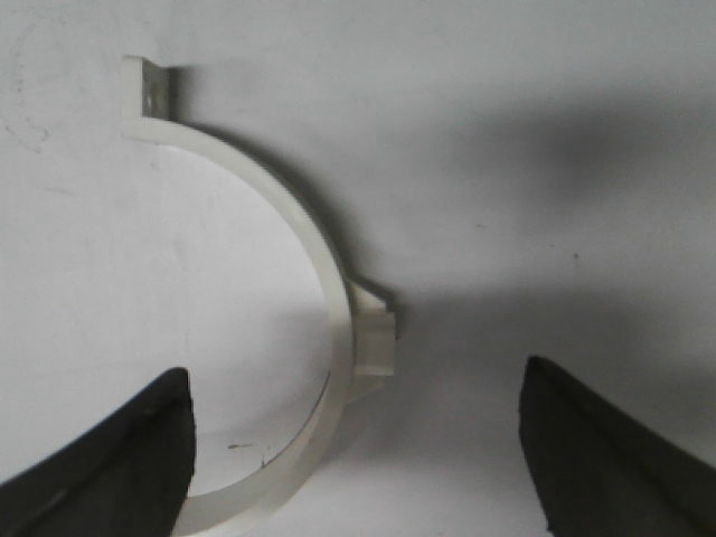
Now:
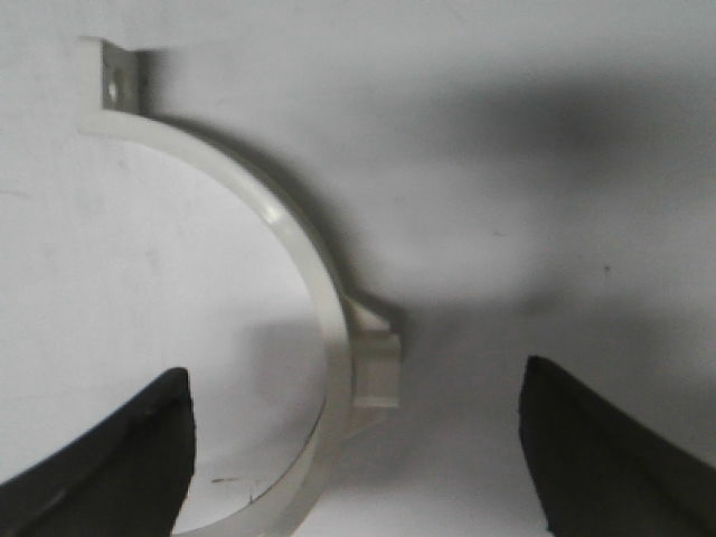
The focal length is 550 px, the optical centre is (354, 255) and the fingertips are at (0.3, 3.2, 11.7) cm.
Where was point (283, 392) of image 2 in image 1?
[293, 367]
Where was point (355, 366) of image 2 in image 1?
[356, 341]
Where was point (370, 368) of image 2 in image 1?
[369, 341]
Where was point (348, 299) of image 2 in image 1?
[350, 282]
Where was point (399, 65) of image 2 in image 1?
[398, 81]
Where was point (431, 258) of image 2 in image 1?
[424, 247]
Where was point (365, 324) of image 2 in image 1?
[364, 303]
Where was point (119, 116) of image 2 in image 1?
[156, 123]
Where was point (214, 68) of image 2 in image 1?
[235, 83]
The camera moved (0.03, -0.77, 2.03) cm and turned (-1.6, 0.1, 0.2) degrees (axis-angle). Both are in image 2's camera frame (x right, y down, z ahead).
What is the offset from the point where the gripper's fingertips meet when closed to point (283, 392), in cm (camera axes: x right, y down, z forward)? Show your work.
Match in image 1: (293, 367)
Lens distortion: small
Corrected for the turn = (293, 367) rotated by (1.6, -0.1, -0.2) degrees = (293, 351)
Parallax in y = 351 - 392 = -41 px
Pixels from centre = 351 - 255 = 96 px
Depth = (focal length × move down - pixels from centre × move ahead) / parallax = (550 × (-0.77) - 96 × 2.03) / (-41) = (-423.5 - 194.88) / (-41) = -618.38 / (-41) = 15.1 cm
Right of the camera = (x - centre x) × depth / focal length = (283 - 354) × 15.1 / 550 = -1.9 cm
Down from the camera = (y - centre y) × depth / focal length = (392 - 255) × 15.1 / 550 = 3.8 cm
Offset = (right, down, depth) - fingertips = (-1.9, 3.8, 15.1) - (0.3, 3.2, 11.7) = (-2.2, 0.6, 3.4) cm
Is that point where the fingertips would close? no
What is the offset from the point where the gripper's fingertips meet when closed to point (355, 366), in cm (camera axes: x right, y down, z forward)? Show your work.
Match in image 1: (356, 341)
Lens distortion: small
Corrected for the turn = (356, 341) rotated by (1.6, -0.1, -0.2) degrees = (355, 325)
Parallax in y = 325 - 366 = -41 px
Pixels from centre = 325 - 255 = 70 px
Depth = (focal length × move down - pixels from centre × move ahead) / parallax = (550 × (-0.77) - 70 × 2.03) / (-41) = (-423.5 - 142.1) / (-41) = -565.6 / (-41) = 13.8 cm
Right of the camera = (x - centre x) × depth / focal length = (355 - 354) × 13.8 / 550 = 0.0 cm
Down from the camera = (y - centre y) × depth / focal length = (366 - 255) × 13.8 / 550 = 2.8 cm
Offset = (right, down, depth) - fingertips = (0.0, 2.8, 13.8) - (0.3, 3.2, 11.7) = (-0.3, -0.4, 2.1) cm
Is that point where the fingertips would close? no
